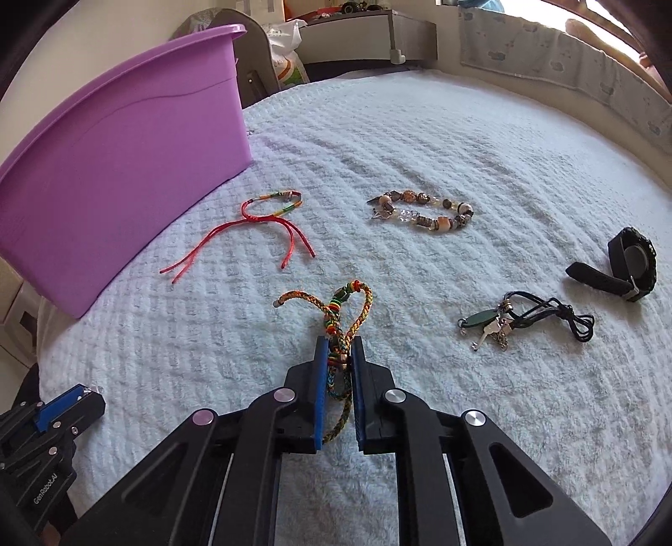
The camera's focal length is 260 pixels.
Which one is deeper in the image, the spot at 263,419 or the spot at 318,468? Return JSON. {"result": "spot at 318,468"}
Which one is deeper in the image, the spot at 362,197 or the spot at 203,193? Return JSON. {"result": "spot at 203,193"}
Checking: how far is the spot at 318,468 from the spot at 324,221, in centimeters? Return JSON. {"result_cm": 17.1}
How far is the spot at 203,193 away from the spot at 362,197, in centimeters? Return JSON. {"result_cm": 18.1}
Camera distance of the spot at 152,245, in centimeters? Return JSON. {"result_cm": 21.9}
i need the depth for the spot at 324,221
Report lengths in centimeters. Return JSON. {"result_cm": 20.0}
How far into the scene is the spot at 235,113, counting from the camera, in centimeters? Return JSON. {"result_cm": 22.5}
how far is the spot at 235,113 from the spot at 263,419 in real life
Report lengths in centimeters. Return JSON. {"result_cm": 29.7}
